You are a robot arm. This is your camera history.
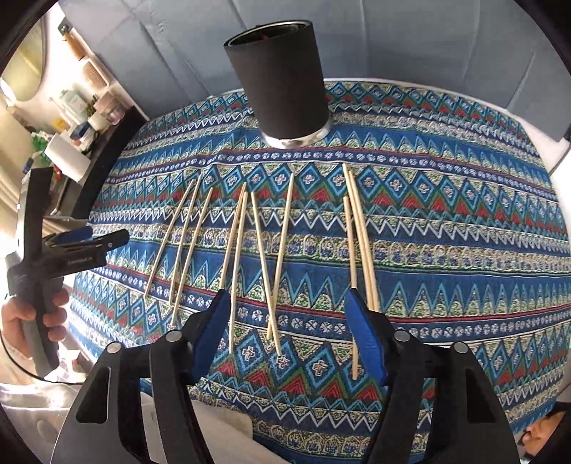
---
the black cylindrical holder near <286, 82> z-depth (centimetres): 20.4
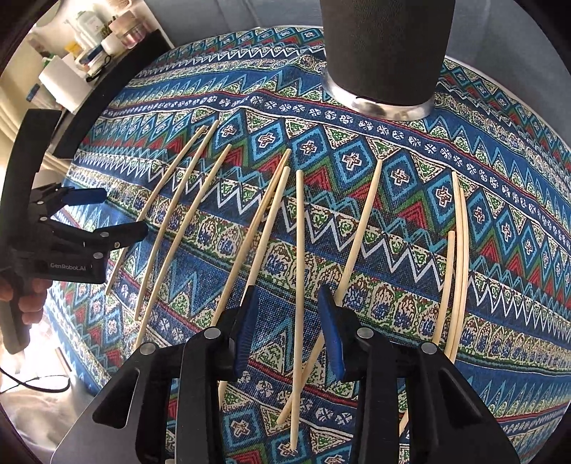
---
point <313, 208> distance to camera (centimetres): 14.5
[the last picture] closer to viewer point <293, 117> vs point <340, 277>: point <340, 277>
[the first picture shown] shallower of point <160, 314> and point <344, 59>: point <160, 314>
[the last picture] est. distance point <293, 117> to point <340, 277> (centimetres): 13.8
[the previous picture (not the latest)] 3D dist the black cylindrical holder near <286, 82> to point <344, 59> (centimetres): 20.3
